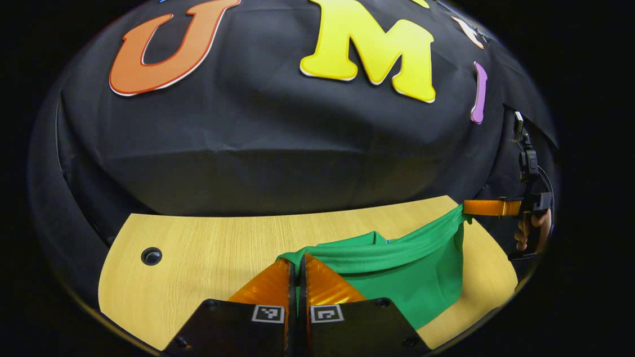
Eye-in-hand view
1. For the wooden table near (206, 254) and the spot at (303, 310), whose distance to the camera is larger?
Looks like the wooden table near (206, 254).
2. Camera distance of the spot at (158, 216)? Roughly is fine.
30 cm, roughly.
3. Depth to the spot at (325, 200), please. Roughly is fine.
Looks like 43 cm.
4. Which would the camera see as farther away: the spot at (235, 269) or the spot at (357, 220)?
Looks like the spot at (357, 220).
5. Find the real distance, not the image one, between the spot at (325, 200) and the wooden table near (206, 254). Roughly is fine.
It comes to 30 cm.
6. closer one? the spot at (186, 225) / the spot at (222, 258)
The spot at (222, 258).
